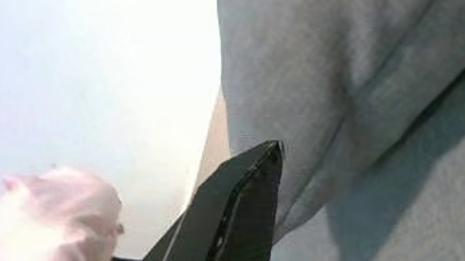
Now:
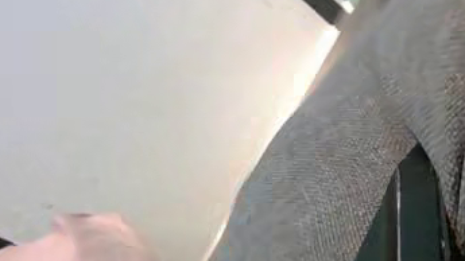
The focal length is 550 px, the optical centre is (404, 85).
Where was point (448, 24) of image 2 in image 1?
out of view
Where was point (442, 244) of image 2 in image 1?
on the gripper
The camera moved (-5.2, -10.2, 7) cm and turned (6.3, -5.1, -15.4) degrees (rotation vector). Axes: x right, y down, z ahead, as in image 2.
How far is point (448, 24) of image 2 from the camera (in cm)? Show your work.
Match in image 1: out of view, so can't triangulate
Estimated depth ~ 9.8 cm
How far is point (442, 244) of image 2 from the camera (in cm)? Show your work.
Match in image 1: it moves with the camera, so can't triangulate
Estimated depth ~ 7.5 cm
